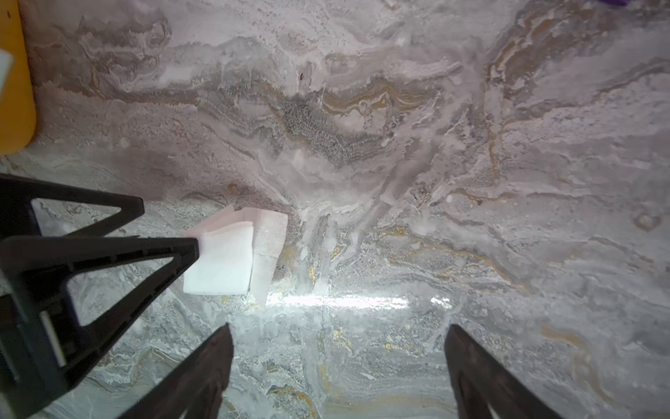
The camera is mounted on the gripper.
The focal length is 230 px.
Of the two, pixel (101,126) and the wipe at (224,261), the one nearest the camera is the wipe at (224,261).
As the crow flies, pixel (121,83) to the wipe at (224,261) is 194 mm.
Along the camera's viewing axis, pixel (121,83) is 223 mm out.
From the lens, pixel (343,276) is about 201 mm away.
The distance between the lens and pixel (326,332) is 209 mm.
